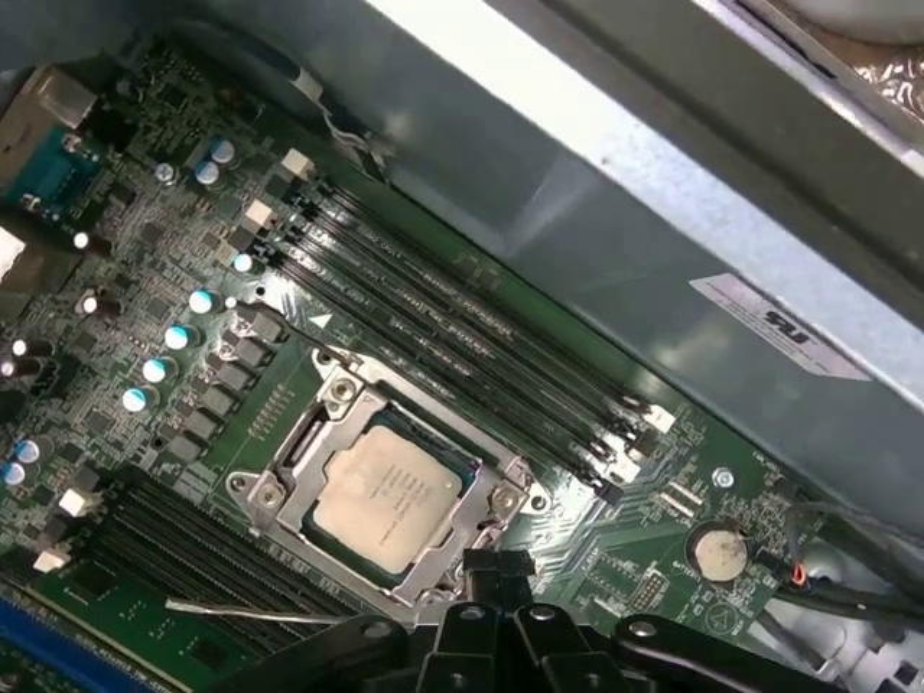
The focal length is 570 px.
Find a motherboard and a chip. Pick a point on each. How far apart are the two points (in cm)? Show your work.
Motherboard: at (280, 396), depth ≈ 20.8 cm
Chip: at (386, 498), depth ≈ 20.3 cm
Difference across the image ≈ 5.3 cm
Depth difference = 20.8 - 20.3 = 0.5 cm
Total distance = sqrt(difference across the image^2 + depth difference^2) = sqrt(5.3^2 + 0.5^2) = 5.3 cm
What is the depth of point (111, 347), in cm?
20.5
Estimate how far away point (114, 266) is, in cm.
20.3
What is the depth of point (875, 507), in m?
0.182
